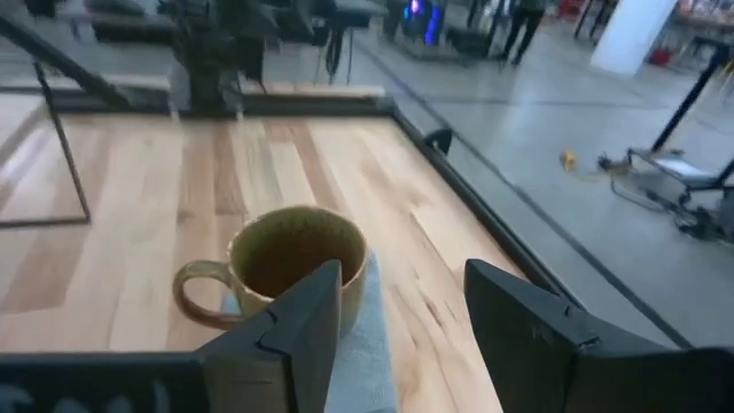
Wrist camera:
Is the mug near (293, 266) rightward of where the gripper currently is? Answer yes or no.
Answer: no
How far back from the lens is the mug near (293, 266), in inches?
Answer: approximately 13.3 inches
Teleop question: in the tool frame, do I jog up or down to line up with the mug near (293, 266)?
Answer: down
